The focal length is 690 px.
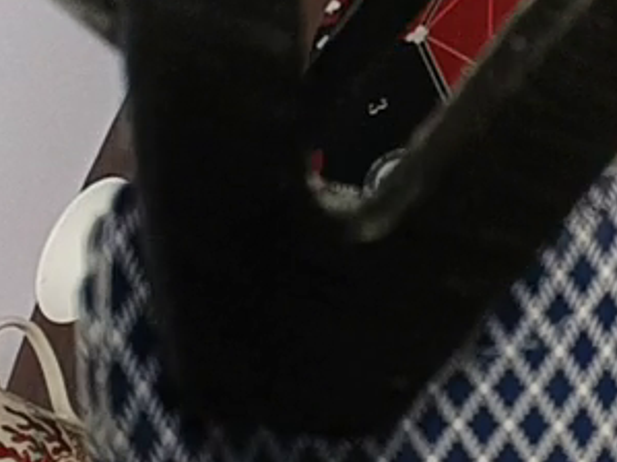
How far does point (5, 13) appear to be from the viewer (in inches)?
23.54

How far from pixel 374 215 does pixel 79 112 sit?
0.68 m

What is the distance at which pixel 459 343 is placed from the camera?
1.74 inches

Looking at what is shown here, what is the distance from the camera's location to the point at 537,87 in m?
0.04

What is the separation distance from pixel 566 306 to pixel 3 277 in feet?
2.09

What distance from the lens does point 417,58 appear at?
0.47 meters

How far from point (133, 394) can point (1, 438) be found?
1.192 ft

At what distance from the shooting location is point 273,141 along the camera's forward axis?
0.04 meters

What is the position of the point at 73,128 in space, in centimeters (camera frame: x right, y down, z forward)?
(-23.6, -9.6, 66.3)

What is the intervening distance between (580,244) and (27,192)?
0.65 metres

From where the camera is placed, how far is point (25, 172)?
0.62 meters

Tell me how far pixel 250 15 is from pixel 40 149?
655 millimetres

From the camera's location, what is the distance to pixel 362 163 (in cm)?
45.2

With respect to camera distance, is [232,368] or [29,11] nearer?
[232,368]

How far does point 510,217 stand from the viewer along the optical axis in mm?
41

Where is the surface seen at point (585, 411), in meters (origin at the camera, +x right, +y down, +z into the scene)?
(0.018, 0.013, 0.044)

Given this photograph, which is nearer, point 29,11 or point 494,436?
point 494,436

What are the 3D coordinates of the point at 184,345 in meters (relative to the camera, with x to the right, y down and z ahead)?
(-0.008, 0.007, 0.041)

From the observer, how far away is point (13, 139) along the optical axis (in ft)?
2.01

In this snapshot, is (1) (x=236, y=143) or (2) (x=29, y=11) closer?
(1) (x=236, y=143)
